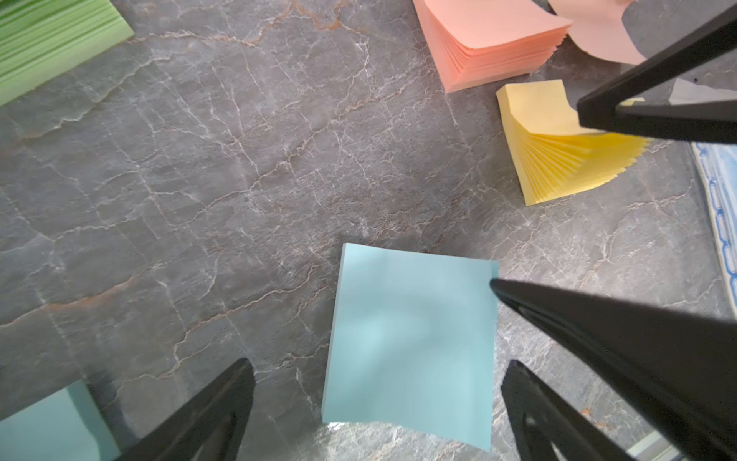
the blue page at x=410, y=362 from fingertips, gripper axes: right: 0.7 in, down: 0.9 in, forward: 0.8 in
